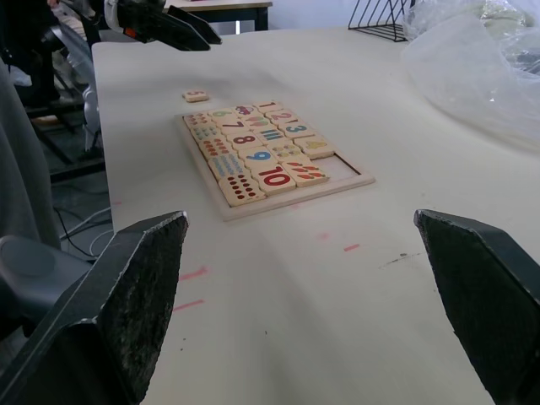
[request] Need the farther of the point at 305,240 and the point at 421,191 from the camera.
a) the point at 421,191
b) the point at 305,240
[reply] a)
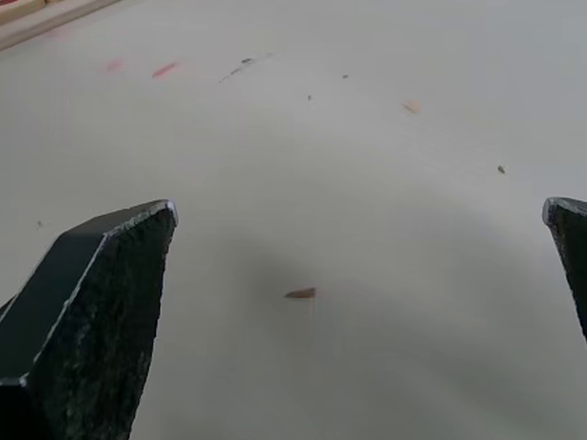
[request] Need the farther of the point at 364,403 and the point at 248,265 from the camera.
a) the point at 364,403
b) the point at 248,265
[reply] b)
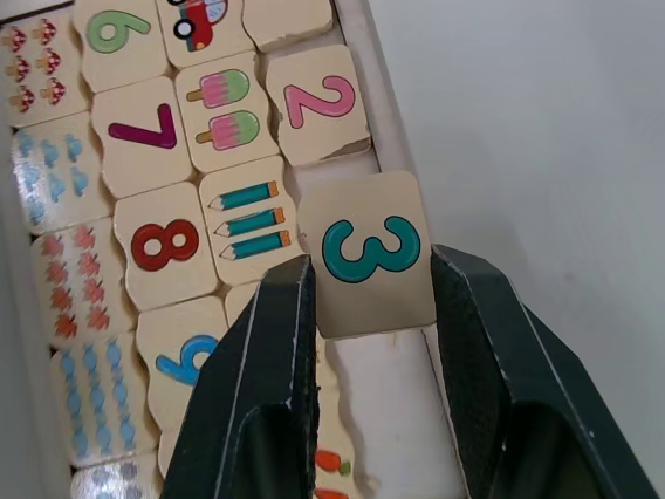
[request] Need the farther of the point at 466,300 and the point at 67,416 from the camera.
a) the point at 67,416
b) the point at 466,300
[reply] a)
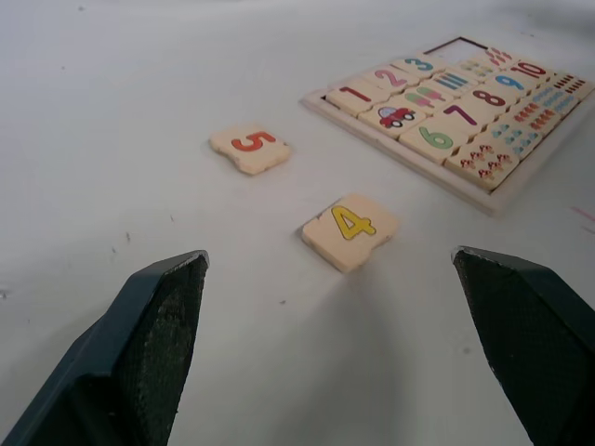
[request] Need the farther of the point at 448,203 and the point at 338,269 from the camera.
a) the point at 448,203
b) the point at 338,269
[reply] a)
